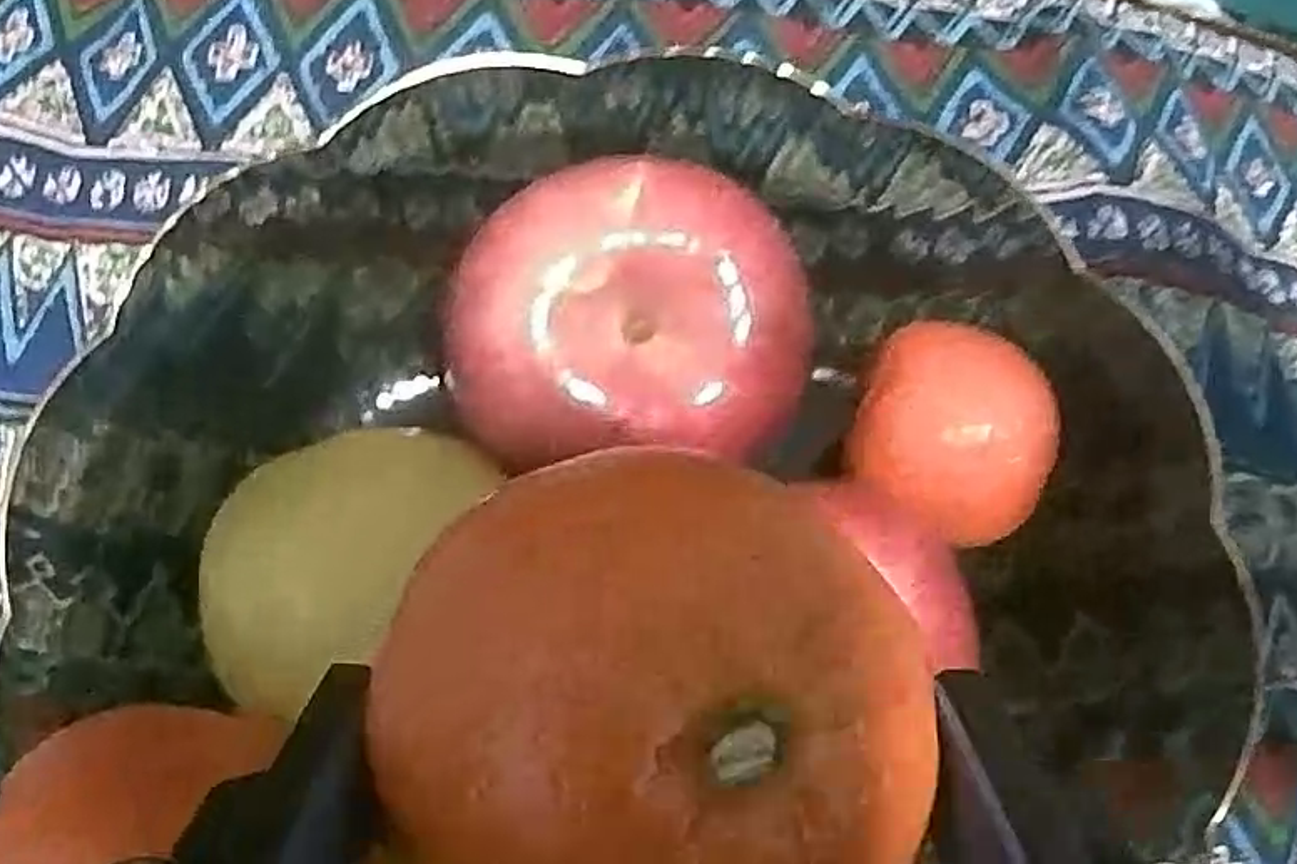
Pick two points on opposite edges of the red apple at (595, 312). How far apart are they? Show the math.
Actual size ≈ 6.8 cm
Edge pixels: (445, 320), (809, 301)
Size in the image = √((809 − 445)² + (320 − 301)²) = 364 px
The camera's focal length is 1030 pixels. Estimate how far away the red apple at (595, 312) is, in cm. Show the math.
Distance = focal length × actual size / size in the image = 1030 × 6.8 / 364 = 19.2 cm
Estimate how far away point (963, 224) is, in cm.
21.4
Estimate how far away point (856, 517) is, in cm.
17.1
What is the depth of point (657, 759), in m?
0.084
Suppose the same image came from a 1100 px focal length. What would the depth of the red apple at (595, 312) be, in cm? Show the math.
Distance = focal length × actual size / size in the image = 1100 × 6.8 / 364 = 20.5 cm
